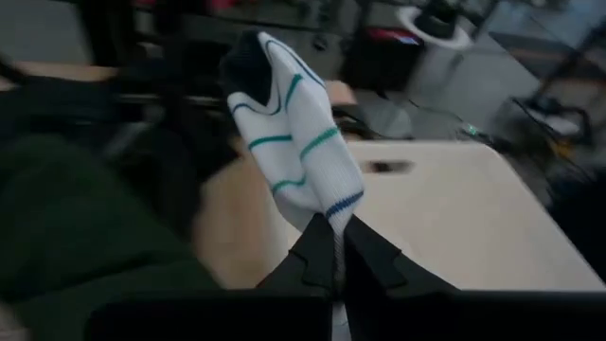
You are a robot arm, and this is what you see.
the point at (412, 133) depth value: 2.01m
point-to-point distance the point at (185, 278)–the point at (26, 100): 0.31m
depth at the point at (26, 100): 0.38m
the point at (545, 188) camera distance: 1.96m
the point at (388, 187) distance from the point at (412, 133): 1.74m
the point at (532, 125) depth (from camera): 2.42m
the point at (398, 111)/the point at (185, 278) closer to camera: the point at (185, 278)
